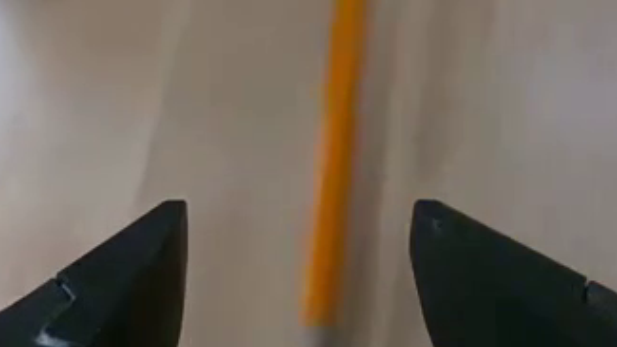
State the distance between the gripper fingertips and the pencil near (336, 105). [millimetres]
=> Close to 43 mm.
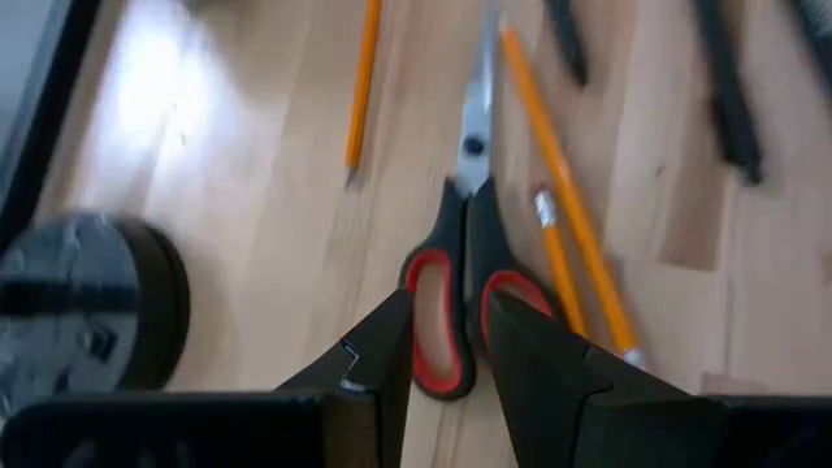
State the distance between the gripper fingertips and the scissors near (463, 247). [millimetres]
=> Close to 93 mm.
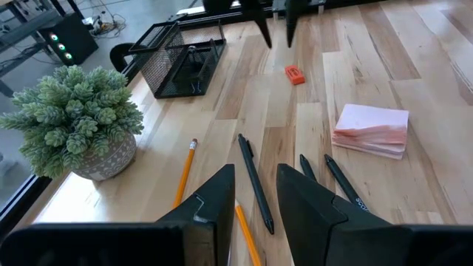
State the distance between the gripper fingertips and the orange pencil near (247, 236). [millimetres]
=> Close to 155 mm.
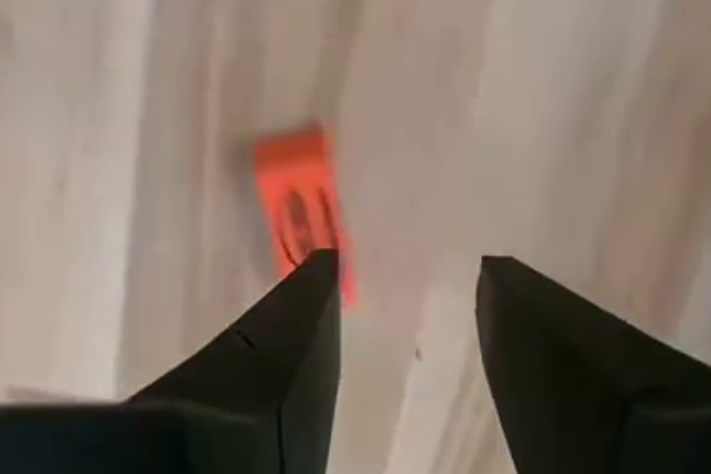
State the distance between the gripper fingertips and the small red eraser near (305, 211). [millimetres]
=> Close to 66 mm.
